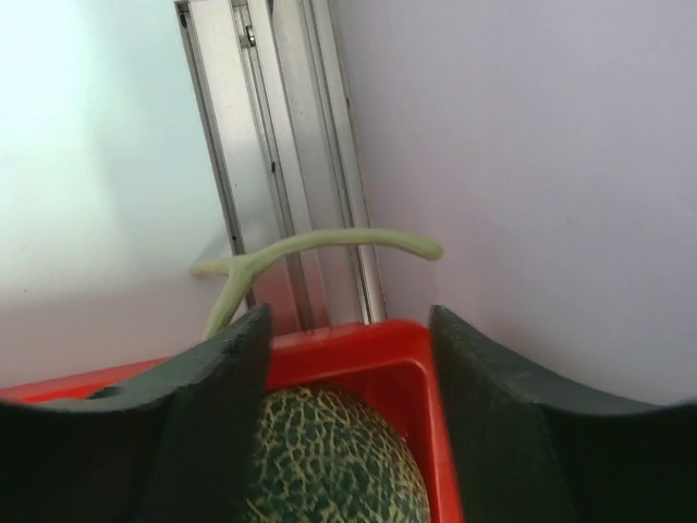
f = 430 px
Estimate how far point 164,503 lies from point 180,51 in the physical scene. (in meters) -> approx 0.198 meters
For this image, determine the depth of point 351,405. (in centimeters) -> I'd estimate 15.4 centimeters.
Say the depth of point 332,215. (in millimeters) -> Depth: 262 millimeters.
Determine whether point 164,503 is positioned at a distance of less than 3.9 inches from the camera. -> yes
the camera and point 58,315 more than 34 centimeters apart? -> no
